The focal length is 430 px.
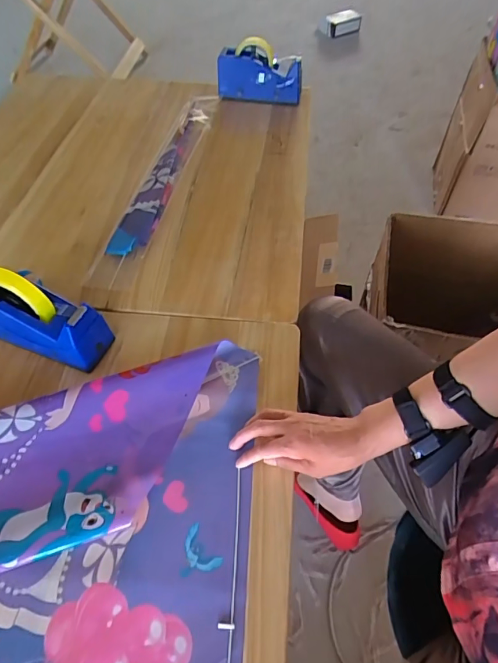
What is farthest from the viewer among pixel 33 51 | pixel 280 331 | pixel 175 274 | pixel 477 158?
pixel 33 51

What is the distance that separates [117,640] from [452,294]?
97.4cm

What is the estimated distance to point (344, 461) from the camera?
0.500 m

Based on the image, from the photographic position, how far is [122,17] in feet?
6.891

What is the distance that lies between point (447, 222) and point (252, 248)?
0.479m

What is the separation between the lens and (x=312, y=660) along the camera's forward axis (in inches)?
35.22

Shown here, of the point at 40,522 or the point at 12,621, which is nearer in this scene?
the point at 12,621

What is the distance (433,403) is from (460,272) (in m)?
0.668

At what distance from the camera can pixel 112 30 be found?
2170mm

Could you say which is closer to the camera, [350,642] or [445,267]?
[350,642]

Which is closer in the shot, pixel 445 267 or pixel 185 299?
pixel 185 299

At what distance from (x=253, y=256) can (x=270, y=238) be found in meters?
0.074

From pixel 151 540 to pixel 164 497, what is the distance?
1.98 inches

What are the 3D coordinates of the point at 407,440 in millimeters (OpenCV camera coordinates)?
(180, 124, 487)

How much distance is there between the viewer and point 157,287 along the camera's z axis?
757mm

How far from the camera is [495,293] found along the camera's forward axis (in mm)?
1039

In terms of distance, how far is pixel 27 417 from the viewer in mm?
573

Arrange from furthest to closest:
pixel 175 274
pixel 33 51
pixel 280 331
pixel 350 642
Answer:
pixel 33 51 > pixel 350 642 > pixel 175 274 > pixel 280 331

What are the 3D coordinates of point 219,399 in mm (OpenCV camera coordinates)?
(-41, 95, 607)

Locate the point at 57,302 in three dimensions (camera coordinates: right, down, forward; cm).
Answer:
(-27.1, -4.2, 61.4)

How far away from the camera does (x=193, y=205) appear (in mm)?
877

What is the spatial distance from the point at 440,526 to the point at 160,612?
0.353 meters

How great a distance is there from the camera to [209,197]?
2.851 feet
